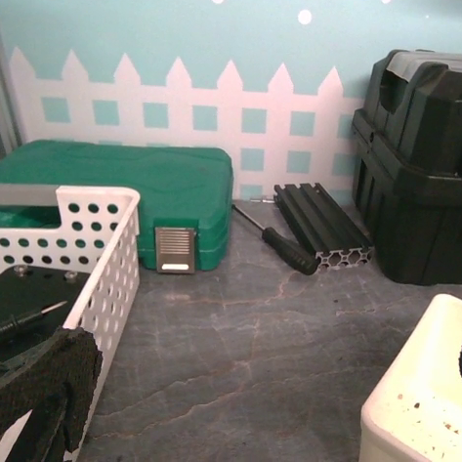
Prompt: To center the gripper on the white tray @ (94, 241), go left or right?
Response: left

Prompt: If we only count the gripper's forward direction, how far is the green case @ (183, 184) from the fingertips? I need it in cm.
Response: ~29.7 cm

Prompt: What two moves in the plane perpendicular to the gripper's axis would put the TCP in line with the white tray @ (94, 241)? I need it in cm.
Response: 16.1 cm left and 7.3 cm down

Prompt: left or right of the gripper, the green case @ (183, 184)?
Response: left

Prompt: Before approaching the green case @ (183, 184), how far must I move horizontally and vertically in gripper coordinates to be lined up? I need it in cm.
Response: 10.4 cm left and 5.2 cm down

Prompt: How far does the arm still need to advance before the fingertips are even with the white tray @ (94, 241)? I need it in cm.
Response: ~21.1 cm

